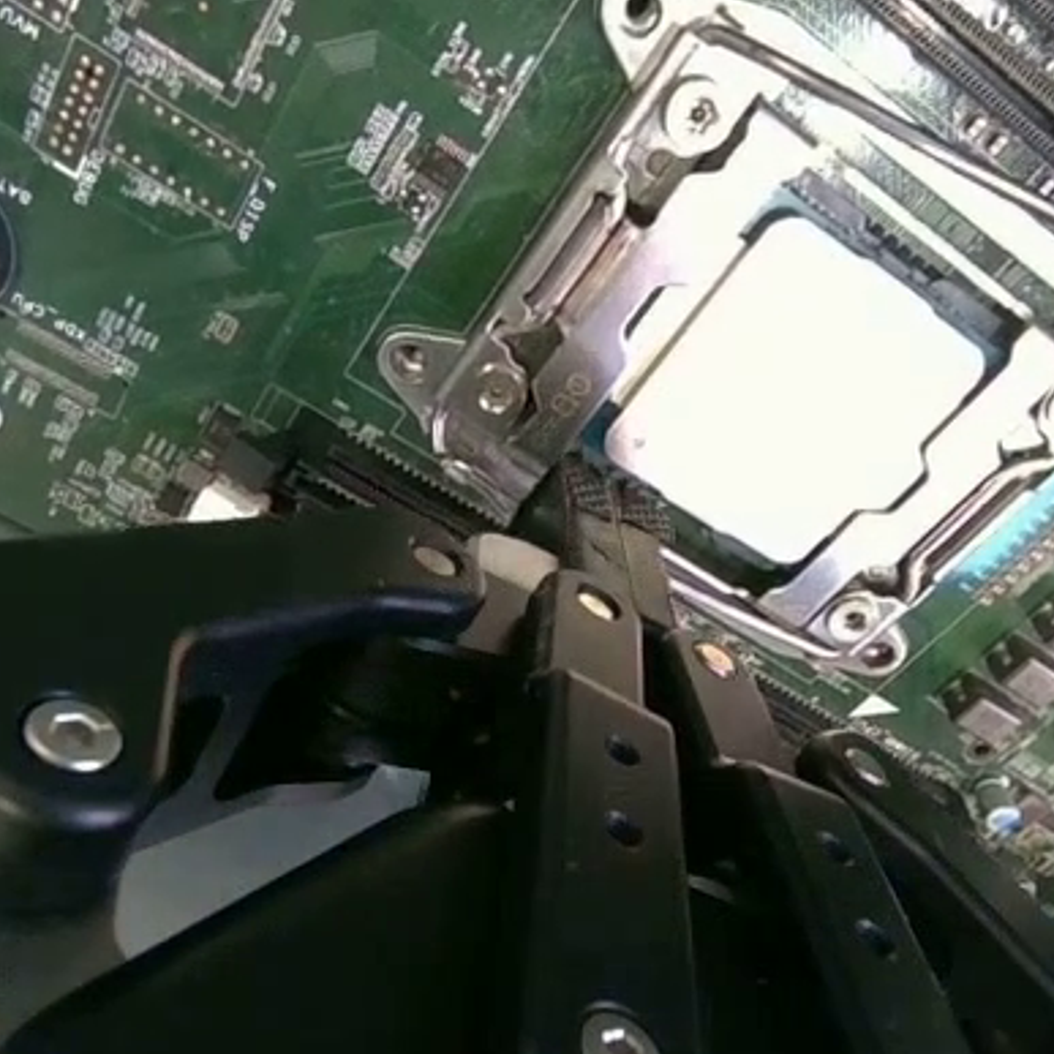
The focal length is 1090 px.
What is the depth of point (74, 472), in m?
0.174
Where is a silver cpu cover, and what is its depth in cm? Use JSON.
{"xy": [641, 170], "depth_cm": 13.9}
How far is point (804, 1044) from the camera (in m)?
0.077
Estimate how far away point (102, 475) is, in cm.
17.4
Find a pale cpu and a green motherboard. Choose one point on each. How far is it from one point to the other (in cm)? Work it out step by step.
Pale cpu: pixel (804, 379), depth ≈ 15.0 cm
Green motherboard: pixel (194, 213), depth ≈ 14.9 cm
Difference across the image ≈ 8.8 cm
Depth difference = 15.0 − 14.9 = 0.1 cm
Distance = √(difference across the image² + depth difference²) = √(8.8² + 0.1²) = 8.8 cm
